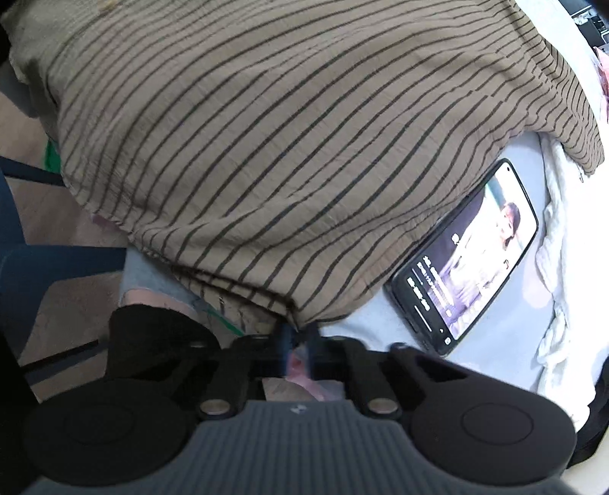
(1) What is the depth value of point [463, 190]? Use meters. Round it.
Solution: 0.16
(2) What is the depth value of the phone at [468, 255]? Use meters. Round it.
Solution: 0.18
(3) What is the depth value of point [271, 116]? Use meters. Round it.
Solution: 0.15
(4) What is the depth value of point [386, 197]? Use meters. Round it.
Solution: 0.15
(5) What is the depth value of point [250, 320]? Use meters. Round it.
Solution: 0.15
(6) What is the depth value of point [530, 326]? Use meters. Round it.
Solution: 0.20
